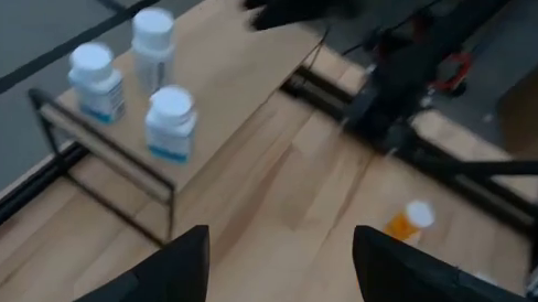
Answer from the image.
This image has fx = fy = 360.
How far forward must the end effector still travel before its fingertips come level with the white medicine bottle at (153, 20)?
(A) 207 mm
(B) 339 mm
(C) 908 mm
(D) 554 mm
B
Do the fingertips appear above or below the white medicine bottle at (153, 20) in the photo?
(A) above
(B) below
B
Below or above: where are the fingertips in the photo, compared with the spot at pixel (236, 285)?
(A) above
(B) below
A
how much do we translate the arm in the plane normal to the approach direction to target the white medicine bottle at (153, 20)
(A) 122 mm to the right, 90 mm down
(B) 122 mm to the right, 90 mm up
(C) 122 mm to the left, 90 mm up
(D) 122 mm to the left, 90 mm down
C
